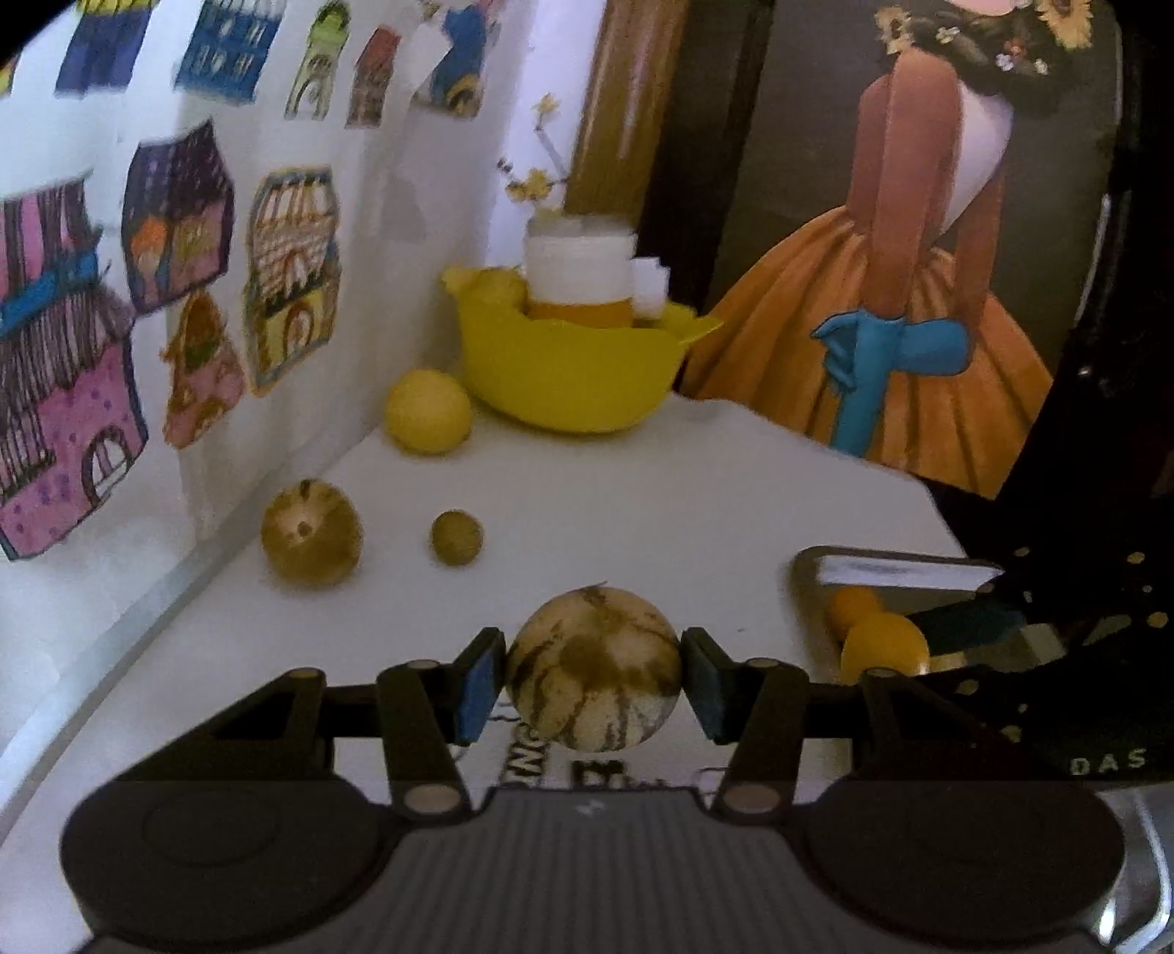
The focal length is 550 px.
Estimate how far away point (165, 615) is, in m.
0.18
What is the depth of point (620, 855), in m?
0.05
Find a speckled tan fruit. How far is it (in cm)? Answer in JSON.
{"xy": [312, 531], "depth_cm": 21.8}
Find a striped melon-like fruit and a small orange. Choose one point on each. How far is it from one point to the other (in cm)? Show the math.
Striped melon-like fruit: pixel (593, 667), depth ~ 13.6 cm
Small orange: pixel (882, 641), depth ~ 16.4 cm
Difference in the image plane ~ 9.9 cm
Depth difference = 16.4 - 13.6 = 2.8 cm
Total distance = sqrt(difference in the image plane**2 + depth difference**2) = sqrt(9.9**2 + 2.8**2) = 10.3 cm
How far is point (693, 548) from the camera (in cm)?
32.7
